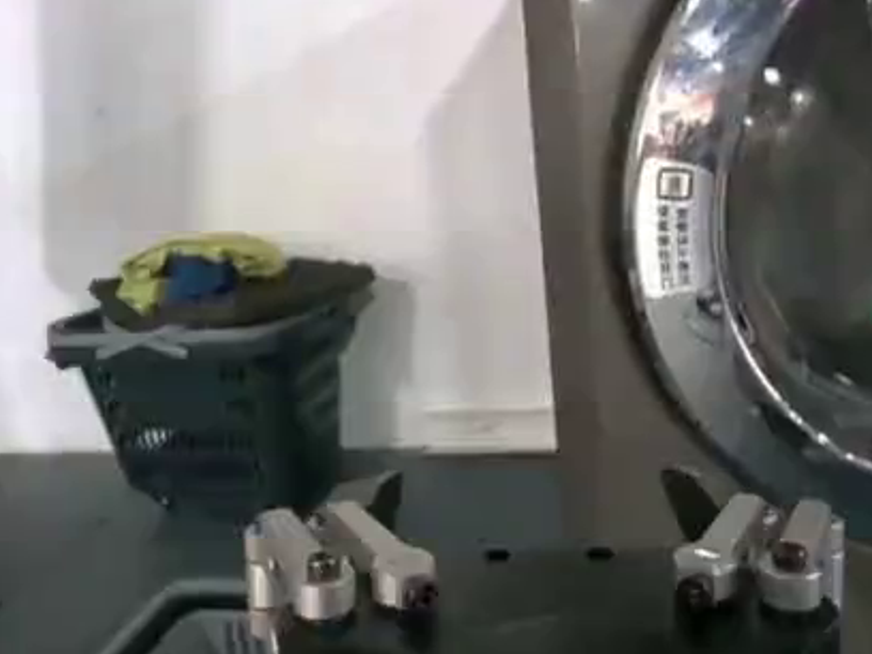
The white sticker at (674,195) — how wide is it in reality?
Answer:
approximately 0.055 m
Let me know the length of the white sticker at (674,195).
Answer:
approximately 0.098 m
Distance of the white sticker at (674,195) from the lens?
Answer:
approximately 0.514 m
